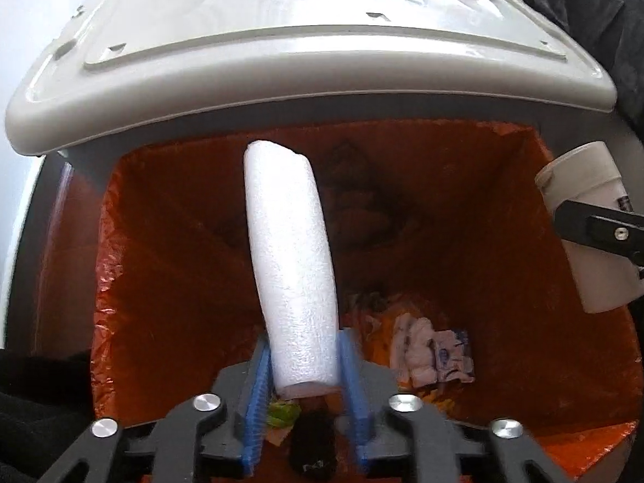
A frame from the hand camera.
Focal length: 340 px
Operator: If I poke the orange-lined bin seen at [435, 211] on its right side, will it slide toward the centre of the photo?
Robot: yes
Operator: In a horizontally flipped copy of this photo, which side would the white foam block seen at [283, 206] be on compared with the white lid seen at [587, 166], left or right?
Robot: right
